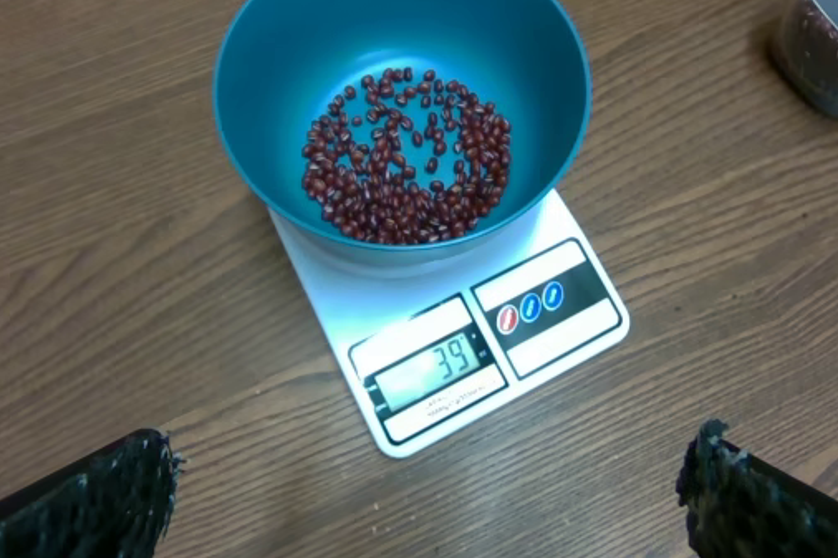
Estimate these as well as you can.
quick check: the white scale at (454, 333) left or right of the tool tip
Right, judging by the image.

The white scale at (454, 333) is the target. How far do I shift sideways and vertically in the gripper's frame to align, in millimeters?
Move 11 millimeters to the right and 84 millimeters down.

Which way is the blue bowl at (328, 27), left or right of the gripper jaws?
Left, judging by the image.

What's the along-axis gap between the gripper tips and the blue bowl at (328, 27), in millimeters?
Approx. 248 millimeters.

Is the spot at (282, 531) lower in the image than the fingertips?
Yes.

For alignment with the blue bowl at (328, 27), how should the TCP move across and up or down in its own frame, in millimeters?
The in-plane displacement from the gripper axis to the blue bowl at (328, 27) amounts to 58 millimeters to the left and 63 millimeters up.

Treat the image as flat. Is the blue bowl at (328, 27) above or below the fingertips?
In the image, the blue bowl at (328, 27) is above the fingertips.

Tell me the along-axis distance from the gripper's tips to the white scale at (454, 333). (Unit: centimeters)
I'd say 17.2 centimeters.

